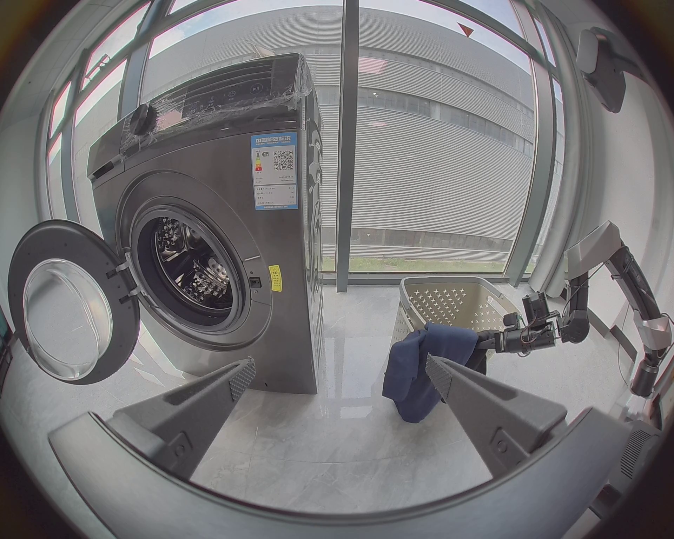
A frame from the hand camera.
**Would you say pixel (252, 238) is behind the washer at (281, 301), depth-wise, from the camera's view?**
No.

**What distance separates the washer at (281, 301) from pixel (337, 229)?**
Around 68.0 centimetres.

**At what distance from the camera does pixel (425, 121) appear?**
It's about 79.5 centimetres away.

**Which one is deeper in the image, pixel (429, 112) or pixel (231, 214)?**
Pixel (429, 112) sits farther back.

**Q: distance between pixel (425, 121) and pixel (429, 112)?**
It's about 6.6 centimetres.

**how far is it pixel (263, 293) to pixel (252, 238)**
About 11.4 centimetres.

